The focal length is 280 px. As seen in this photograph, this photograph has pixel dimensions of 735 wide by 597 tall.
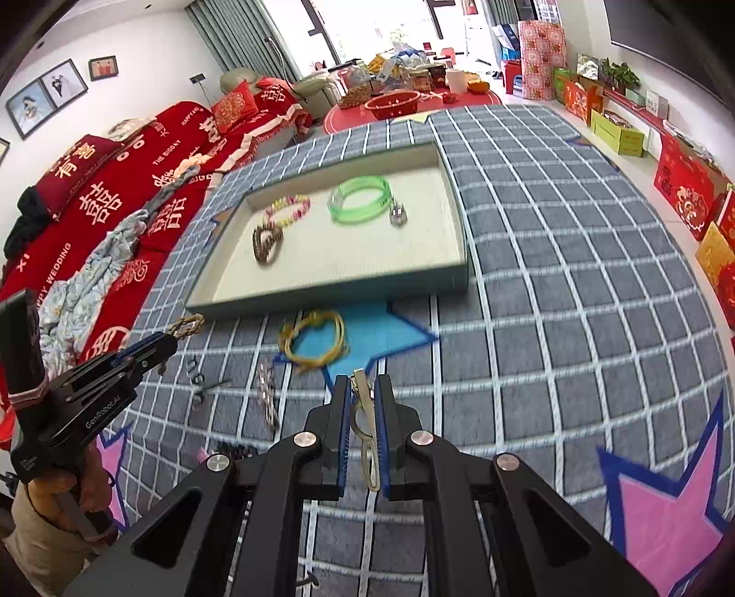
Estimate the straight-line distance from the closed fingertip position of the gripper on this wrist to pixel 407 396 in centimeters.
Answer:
6.3

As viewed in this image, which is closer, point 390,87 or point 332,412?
point 332,412

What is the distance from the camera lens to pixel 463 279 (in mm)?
196

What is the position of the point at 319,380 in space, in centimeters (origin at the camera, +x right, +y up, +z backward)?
(-3.1, -5.1, -21.0)

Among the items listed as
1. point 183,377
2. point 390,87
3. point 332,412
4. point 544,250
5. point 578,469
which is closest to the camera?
point 332,412

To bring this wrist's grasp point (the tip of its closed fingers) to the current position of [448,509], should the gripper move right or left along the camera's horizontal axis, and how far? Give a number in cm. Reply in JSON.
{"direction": "right", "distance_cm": 1.8}

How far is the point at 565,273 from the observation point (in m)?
0.184

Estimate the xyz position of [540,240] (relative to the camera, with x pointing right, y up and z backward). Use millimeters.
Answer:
(161, 65, -208)

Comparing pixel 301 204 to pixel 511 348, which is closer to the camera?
pixel 511 348

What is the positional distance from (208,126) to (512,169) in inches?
93.30

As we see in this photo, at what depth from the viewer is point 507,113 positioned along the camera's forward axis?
0.359 metres

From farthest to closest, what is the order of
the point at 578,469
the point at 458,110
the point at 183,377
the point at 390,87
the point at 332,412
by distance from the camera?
1. the point at 390,87
2. the point at 458,110
3. the point at 183,377
4. the point at 578,469
5. the point at 332,412

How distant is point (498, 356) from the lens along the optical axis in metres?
0.173

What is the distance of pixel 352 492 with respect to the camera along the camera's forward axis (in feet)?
0.512

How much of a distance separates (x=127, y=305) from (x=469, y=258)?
1017mm

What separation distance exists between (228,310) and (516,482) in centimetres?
27.4

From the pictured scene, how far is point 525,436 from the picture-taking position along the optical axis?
0.456ft

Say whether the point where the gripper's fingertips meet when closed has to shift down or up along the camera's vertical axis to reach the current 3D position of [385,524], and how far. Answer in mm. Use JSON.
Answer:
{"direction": "down", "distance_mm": 93}

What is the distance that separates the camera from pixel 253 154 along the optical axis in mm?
1362

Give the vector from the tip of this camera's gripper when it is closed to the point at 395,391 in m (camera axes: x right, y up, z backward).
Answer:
(0.023, -0.016, -0.057)

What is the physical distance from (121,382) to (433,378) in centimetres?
21.0

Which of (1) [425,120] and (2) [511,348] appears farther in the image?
(1) [425,120]

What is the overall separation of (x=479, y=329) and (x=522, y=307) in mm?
38

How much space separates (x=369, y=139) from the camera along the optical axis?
424 mm

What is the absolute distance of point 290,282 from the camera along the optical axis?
0.904ft

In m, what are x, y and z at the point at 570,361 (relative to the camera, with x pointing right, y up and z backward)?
(0.143, -0.032, -0.151)

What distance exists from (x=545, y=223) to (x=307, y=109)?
8.372ft
